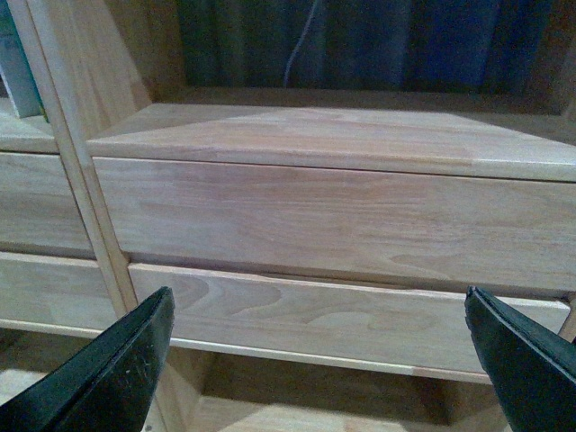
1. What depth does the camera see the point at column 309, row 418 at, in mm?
782 mm
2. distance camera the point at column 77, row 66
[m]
0.363 m
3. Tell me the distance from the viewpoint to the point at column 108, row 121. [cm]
41.9 cm
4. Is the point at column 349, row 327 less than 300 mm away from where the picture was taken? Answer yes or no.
no
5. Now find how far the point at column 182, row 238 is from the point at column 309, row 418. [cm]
56.9 cm
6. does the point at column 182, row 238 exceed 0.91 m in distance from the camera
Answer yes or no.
no
